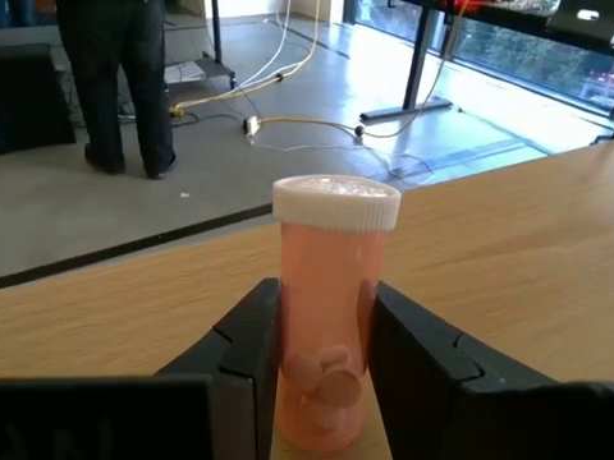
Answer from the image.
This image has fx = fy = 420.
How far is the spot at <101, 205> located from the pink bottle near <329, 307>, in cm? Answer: Roughly 199.7 cm in a straight line.
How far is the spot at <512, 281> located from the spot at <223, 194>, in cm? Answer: Roughly 181.7 cm in a straight line.
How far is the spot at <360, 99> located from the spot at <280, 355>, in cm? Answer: Roughly 288.9 cm in a straight line.
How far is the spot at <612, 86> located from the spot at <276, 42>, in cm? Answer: Roughly 253.8 cm in a straight line.
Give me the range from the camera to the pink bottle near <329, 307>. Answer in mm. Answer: 95 mm from the camera.
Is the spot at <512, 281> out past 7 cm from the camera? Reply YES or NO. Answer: YES
